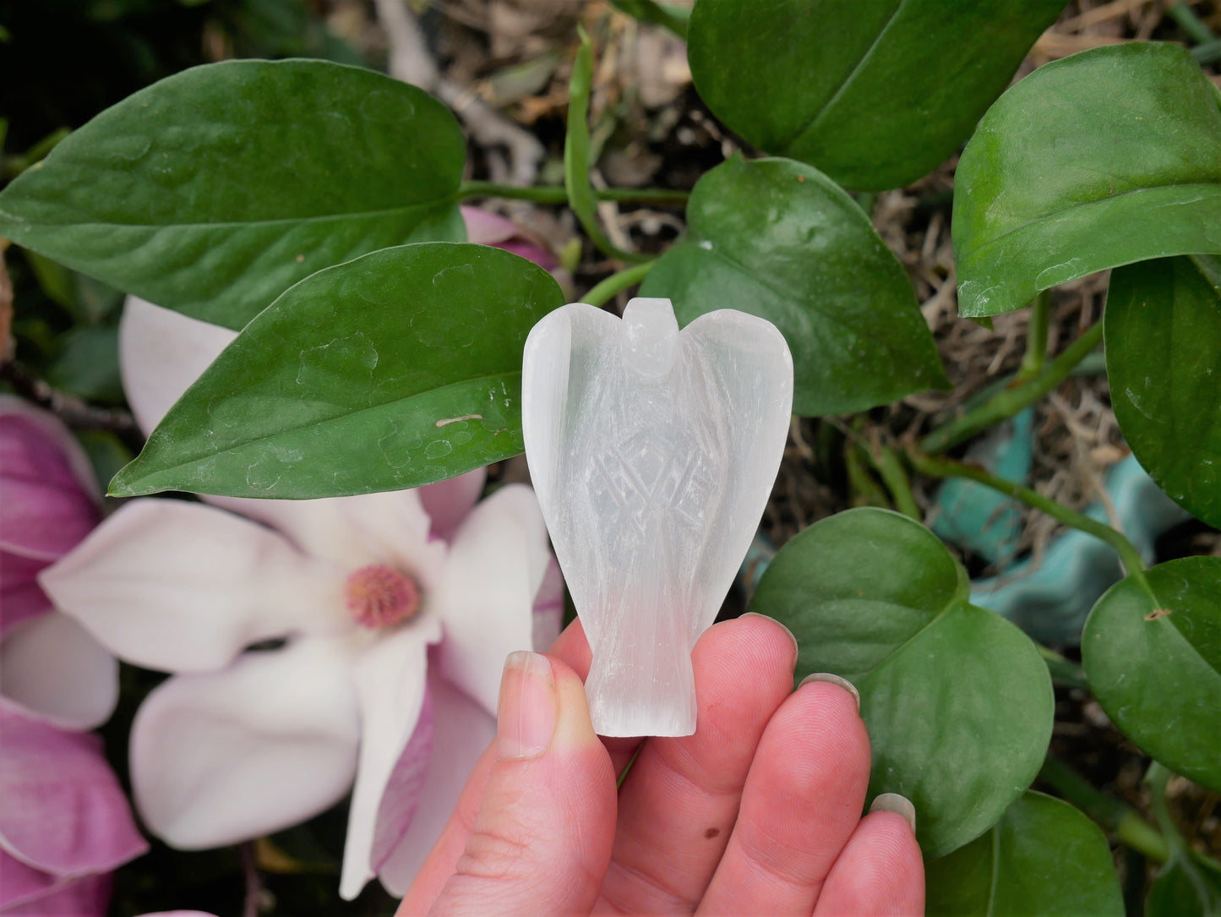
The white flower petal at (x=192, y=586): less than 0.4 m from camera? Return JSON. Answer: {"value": true}
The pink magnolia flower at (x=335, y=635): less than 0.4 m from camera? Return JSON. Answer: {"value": true}
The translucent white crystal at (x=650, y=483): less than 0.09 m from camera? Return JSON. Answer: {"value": false}
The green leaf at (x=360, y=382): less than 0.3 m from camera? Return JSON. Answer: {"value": true}
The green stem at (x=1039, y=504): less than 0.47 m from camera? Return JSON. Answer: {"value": true}
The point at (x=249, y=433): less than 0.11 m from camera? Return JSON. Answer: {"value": false}
